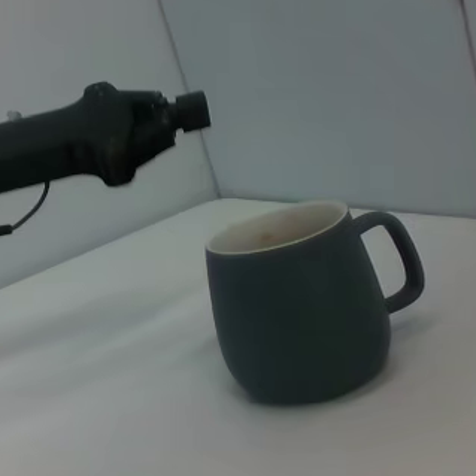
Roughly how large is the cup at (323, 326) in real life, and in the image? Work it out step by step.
Actual size ~ 11.5 cm
Endpoints: (303, 202), (335, 397)
Apparent size = sqrt((335 - 303)**2 + (397 - 202)**2) = 198 px
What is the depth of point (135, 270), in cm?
79.8
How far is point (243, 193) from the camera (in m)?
0.936
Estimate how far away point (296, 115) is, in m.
0.811
